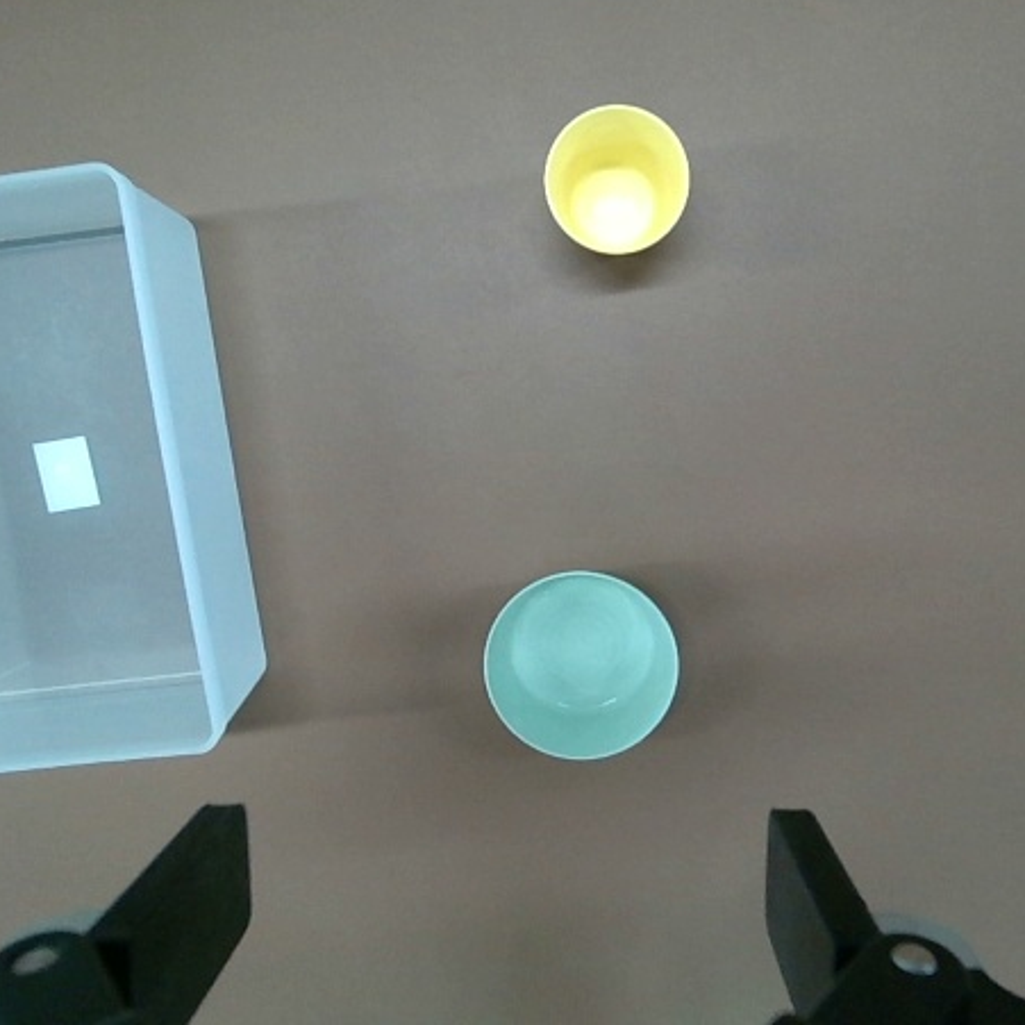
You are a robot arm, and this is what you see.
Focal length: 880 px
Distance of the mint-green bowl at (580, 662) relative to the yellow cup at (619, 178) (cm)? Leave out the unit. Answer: 31.0
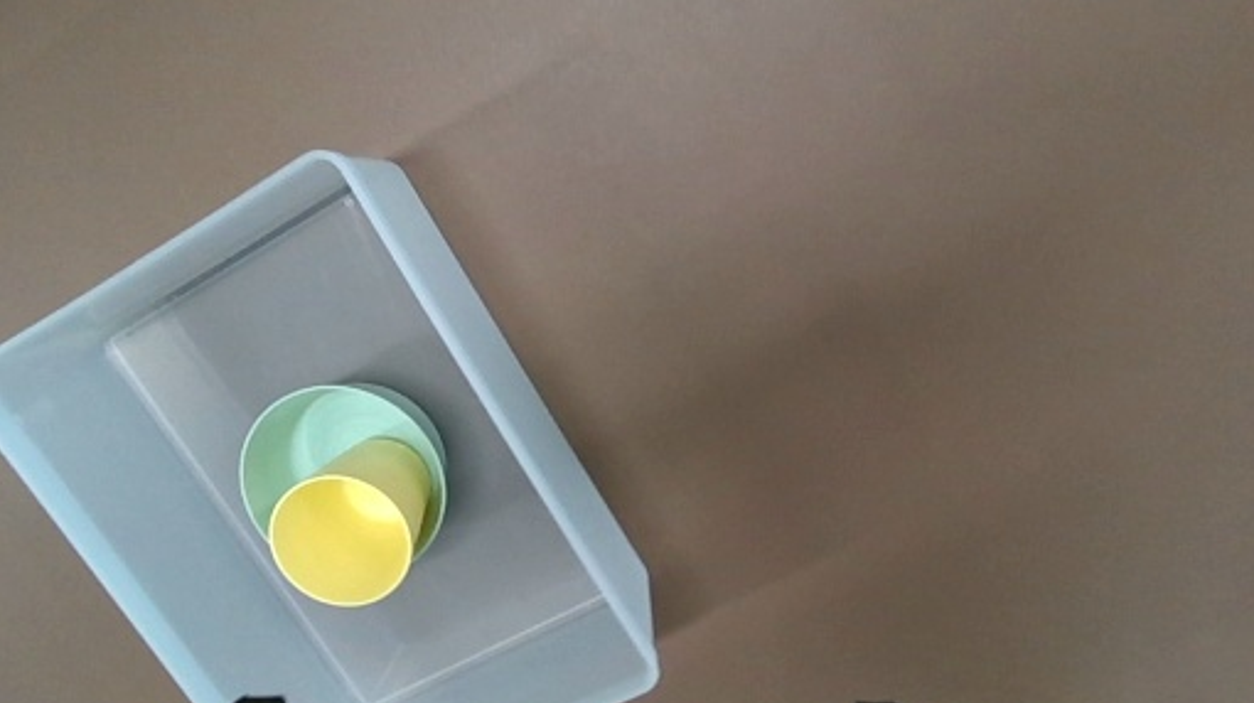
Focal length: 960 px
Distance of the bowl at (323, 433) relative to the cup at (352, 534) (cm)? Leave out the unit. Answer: 9.2
